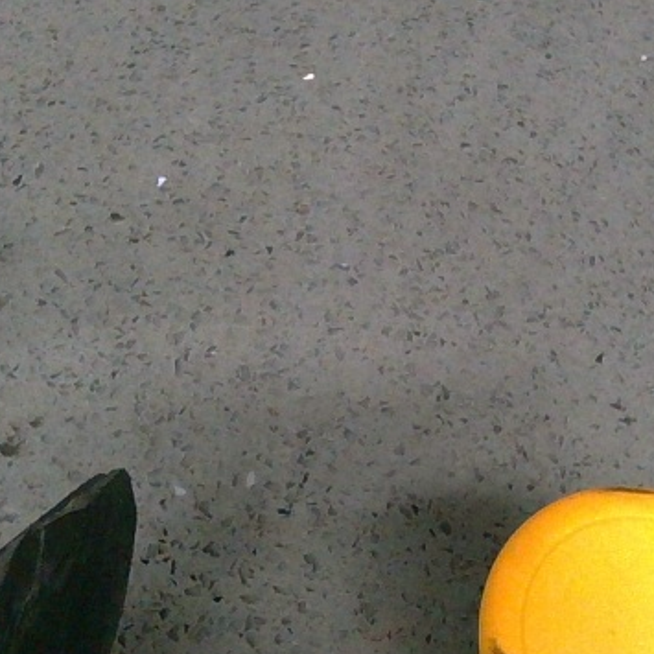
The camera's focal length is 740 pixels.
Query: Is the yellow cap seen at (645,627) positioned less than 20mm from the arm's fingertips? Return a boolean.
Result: false
